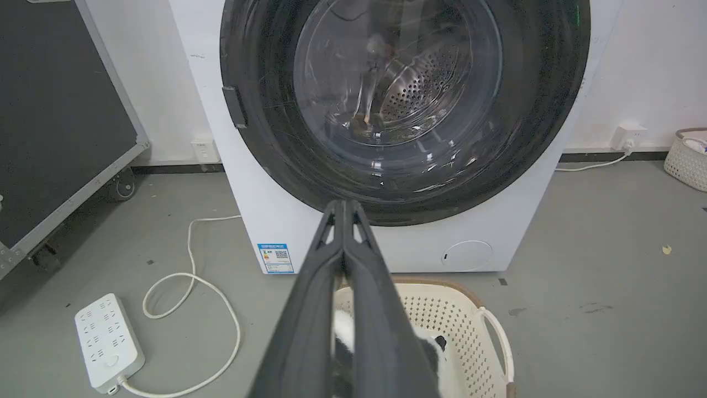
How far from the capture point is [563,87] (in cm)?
34.8

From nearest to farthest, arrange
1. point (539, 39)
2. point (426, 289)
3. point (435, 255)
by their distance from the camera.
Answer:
point (539, 39) < point (426, 289) < point (435, 255)

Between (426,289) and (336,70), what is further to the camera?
(426,289)

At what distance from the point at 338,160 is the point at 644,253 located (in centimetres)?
88.1

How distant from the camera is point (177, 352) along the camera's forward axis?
0.563m

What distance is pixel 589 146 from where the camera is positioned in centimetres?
102.2

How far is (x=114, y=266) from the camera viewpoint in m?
0.766

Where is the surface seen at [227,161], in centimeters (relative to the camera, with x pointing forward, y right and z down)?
(47.9, -22.2, -5.6)

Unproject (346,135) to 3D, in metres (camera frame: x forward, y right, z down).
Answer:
(0.486, -0.010, -0.103)

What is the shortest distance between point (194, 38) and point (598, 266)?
1.007 m

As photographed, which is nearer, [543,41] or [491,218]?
[543,41]

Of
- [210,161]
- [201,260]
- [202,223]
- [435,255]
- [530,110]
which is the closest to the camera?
[530,110]

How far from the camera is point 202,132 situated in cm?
104.9

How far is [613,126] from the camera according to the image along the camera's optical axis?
97.2cm

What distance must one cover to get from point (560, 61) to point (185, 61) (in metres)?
1.033

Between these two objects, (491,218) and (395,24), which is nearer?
(395,24)

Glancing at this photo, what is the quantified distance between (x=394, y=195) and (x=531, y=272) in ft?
1.583

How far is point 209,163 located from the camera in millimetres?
1130

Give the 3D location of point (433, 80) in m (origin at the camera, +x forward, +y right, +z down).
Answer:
(0.427, 0.130, -0.180)

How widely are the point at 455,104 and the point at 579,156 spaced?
0.934 metres

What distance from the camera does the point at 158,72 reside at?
913 mm

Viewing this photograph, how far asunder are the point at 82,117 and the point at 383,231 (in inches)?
38.56

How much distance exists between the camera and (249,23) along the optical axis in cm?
33.6
